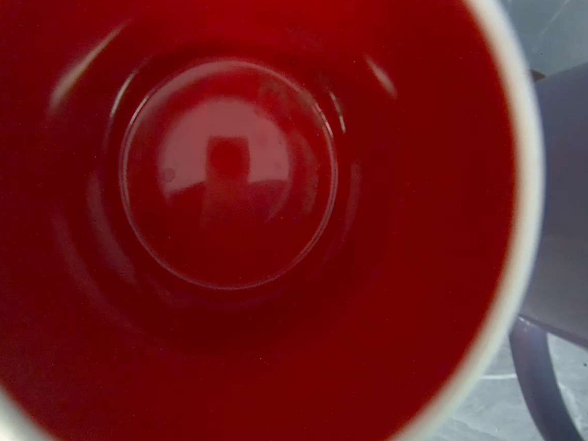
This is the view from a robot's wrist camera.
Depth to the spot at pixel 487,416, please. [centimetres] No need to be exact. around 19 cm
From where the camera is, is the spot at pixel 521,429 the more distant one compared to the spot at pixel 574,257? yes
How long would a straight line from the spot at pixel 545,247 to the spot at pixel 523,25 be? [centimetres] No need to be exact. around 12 cm
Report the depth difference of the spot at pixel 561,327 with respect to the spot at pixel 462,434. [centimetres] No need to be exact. around -8 cm
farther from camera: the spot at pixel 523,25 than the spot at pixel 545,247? yes
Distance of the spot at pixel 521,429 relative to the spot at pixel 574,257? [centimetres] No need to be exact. around 14 cm
